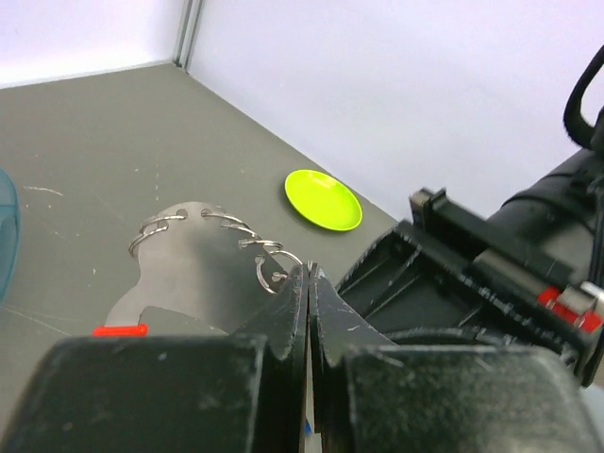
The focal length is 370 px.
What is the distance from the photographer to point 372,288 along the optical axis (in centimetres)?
19.5

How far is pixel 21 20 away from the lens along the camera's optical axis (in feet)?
1.738

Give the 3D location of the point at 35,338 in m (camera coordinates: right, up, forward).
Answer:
(-0.248, -0.102, 0.332)

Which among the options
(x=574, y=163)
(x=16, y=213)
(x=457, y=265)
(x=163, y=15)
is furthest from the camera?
(x=163, y=15)

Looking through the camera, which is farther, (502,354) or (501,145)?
(501,145)

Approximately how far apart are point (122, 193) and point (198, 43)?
1.651ft

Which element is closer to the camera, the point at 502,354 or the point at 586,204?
the point at 502,354

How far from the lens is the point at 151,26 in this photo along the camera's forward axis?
0.738 meters

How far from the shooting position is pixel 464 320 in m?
0.159

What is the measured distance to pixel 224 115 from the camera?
74.5 cm

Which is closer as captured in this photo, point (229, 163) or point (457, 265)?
point (457, 265)

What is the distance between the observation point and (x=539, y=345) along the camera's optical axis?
0.448 ft

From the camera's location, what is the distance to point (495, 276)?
0.150 m

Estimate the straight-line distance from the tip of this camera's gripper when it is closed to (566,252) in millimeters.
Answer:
114

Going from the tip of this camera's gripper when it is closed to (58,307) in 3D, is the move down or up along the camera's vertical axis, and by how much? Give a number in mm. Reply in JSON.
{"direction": "down", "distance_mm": 60}

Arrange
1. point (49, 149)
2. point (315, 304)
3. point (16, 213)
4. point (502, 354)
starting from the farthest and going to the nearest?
point (49, 149)
point (16, 213)
point (315, 304)
point (502, 354)

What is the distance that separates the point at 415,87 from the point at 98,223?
566 mm

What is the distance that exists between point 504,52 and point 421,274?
57.0 centimetres

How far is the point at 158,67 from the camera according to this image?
2.524ft

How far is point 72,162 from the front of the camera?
0.493 metres

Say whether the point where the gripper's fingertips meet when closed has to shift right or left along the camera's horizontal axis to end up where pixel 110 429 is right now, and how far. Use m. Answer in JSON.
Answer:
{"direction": "left", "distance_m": 0.017}

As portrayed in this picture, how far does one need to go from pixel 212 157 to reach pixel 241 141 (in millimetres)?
91

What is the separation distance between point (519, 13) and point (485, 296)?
599mm

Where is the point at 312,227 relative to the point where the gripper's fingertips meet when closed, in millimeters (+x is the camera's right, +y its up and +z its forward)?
(9, 18, 467)

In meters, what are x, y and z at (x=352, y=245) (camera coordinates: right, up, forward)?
(0.078, -0.032, 0.629)

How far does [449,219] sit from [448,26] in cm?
56.9

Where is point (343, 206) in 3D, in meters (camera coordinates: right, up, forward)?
(0.068, 0.039, 0.691)
